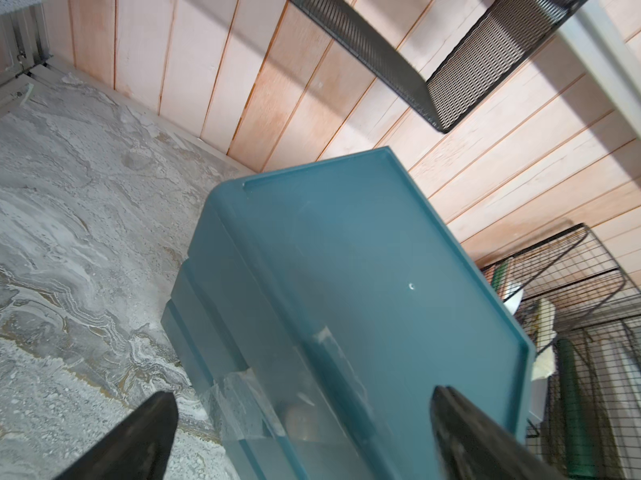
If you stretched a string from the spot at (591, 288) straight to the spot at (616, 407), how long would it be? [mm] Answer in a sentence.
Answer: The segment joining the spot at (591, 288) and the spot at (616, 407) has a length of 196 mm.
If you stretched a string from the spot at (435, 348) straight to the spot at (600, 444), how long would it be? [mm] Answer in a sentence.
Answer: The segment joining the spot at (435, 348) and the spot at (600, 444) has a length of 465 mm.
If you stretched a string from the spot at (3, 163) straight to the spot at (149, 197), how long would it be? [mm] Answer in a sentence.
Answer: The segment joining the spot at (3, 163) and the spot at (149, 197) has a length of 136 mm.
What's the range from the camera to the spot at (616, 407)? [mm] Answer in a sentence.
Answer: The spot at (616, 407) is at a depth of 427 mm.
Which object lies further away from the lens, the spot at (5, 28) or the spot at (435, 348)? Answer in a sentence.
Answer: Of the spot at (5, 28) and the spot at (435, 348), the camera is farther from the spot at (5, 28).
How far away does the spot at (3, 163) sit from the point where this was shot? [mm] Answer in a sentence.
Answer: From the viewpoint of this photo, the spot at (3, 163) is 263 mm away.
What's the depth of the spot at (149, 197) in this frame? [mm] Answer in a sentence.
Answer: The spot at (149, 197) has a depth from the camera of 334 mm.
How much distance separates the camera from the spot at (600, 444)? [mm] Answer in a sentence.
Answer: From the lens, the spot at (600, 444) is about 404 mm away.
